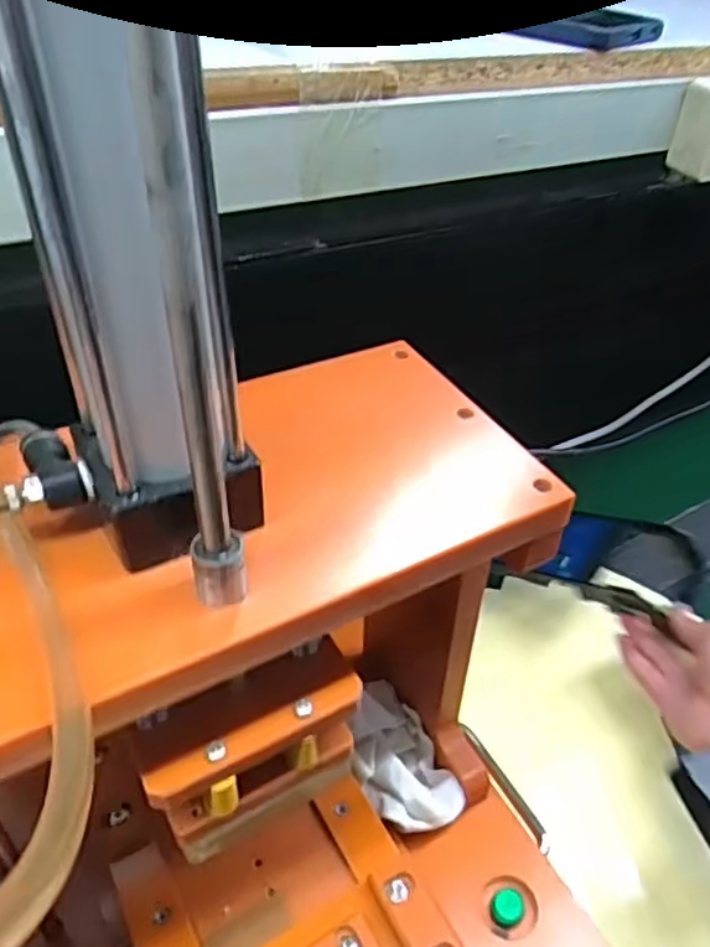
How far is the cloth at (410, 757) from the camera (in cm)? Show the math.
Edges: (365, 684), (450, 824)
Actual size ≈ 9.2 cm
Size in pixels = sqrt((450 - 365)^2 + (824 - 684)^2) = 164 px
Focal length ≈ 750 px
Distance from the camera = focal length * actual size / size in pixels = 750 * 9.2 / 164 = 42.1 cm
